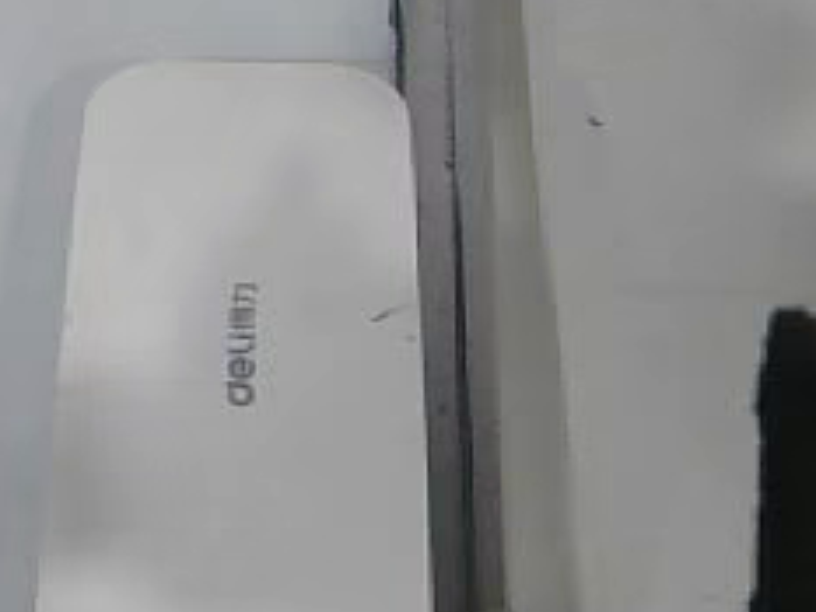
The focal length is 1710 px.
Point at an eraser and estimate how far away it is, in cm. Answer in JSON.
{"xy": [236, 424], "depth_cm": 27.5}
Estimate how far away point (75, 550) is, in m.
0.265
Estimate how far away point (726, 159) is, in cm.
35.7
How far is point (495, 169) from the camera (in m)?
0.351
